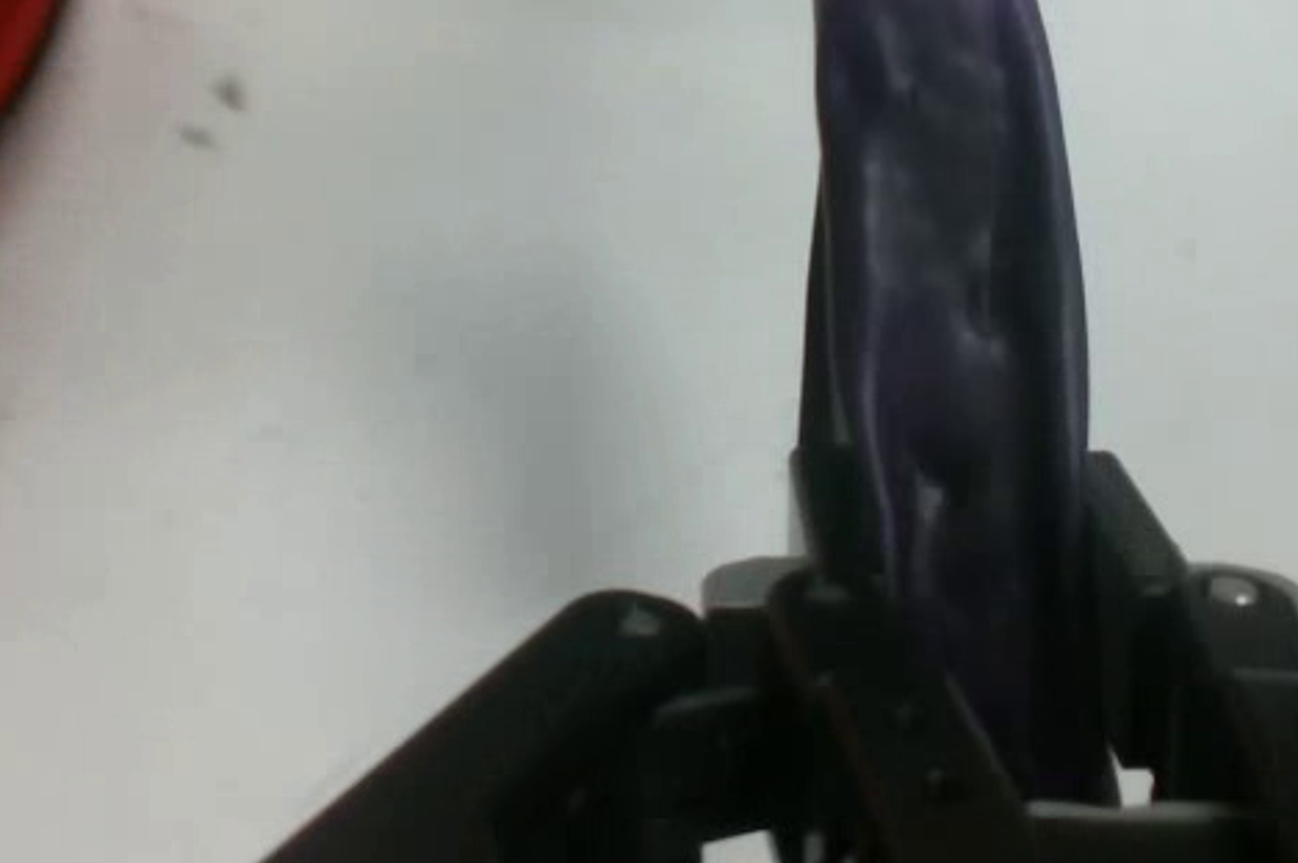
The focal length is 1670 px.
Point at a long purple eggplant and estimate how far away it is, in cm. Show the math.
Location: (947, 208)
Opposite edges: (823, 198), (1066, 181)
Span in pixels = √((1066 - 823)² + (198 - 181)²) = 244 px
Physical span ≈ 2.4 cm
Depth = focal length × physical span / span in pixels = 1670 × 2.4 / 244 = 16.4 cm
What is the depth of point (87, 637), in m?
0.326
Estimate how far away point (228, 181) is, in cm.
34.5
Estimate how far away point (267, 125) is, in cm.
34.7
